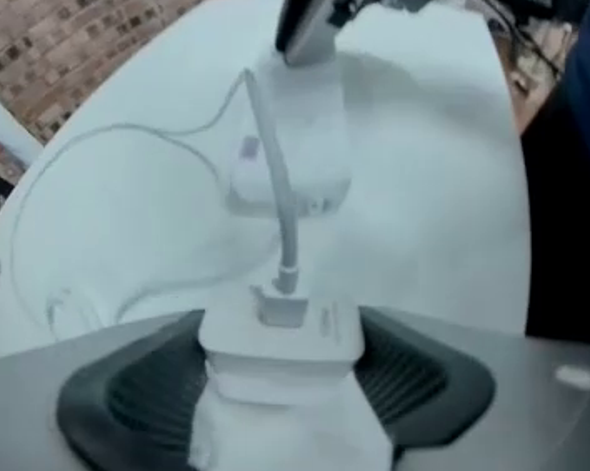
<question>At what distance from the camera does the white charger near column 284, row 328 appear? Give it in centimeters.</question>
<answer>8.4 cm</answer>
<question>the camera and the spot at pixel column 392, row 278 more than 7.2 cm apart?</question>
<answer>Yes</answer>
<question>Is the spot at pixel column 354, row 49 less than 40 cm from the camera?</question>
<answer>Yes</answer>
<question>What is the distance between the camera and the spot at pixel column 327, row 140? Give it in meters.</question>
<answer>0.172 m</answer>
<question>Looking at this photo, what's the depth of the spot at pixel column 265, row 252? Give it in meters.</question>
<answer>0.178 m</answer>
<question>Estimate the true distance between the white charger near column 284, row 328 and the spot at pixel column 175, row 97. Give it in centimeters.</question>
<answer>29.7 cm</answer>
